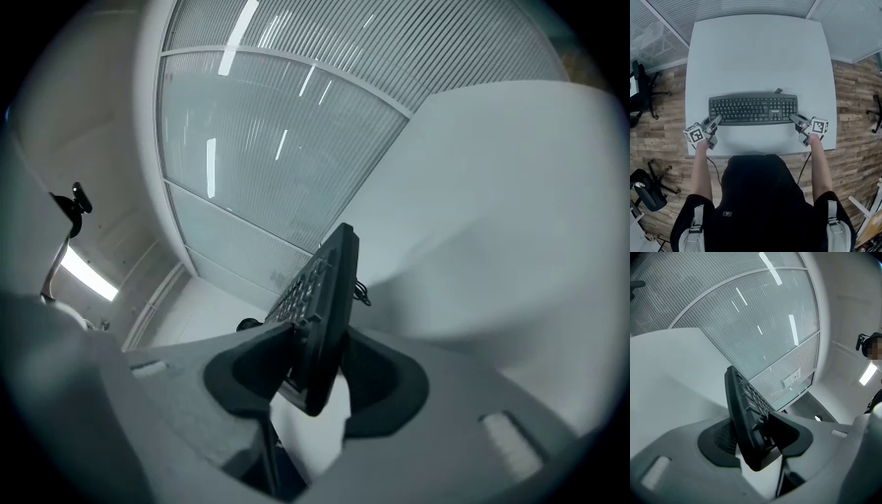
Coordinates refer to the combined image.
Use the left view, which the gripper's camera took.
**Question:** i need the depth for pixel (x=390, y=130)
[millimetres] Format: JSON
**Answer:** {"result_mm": 523}

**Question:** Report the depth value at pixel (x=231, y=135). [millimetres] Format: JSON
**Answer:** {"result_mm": 678}

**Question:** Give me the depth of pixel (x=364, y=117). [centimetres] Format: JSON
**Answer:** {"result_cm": 51.6}

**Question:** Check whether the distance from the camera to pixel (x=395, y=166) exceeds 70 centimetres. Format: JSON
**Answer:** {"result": false}

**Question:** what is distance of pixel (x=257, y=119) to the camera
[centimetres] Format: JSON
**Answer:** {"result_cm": 60.4}

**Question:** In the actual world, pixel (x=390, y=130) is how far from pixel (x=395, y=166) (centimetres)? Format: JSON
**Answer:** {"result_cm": 28.7}

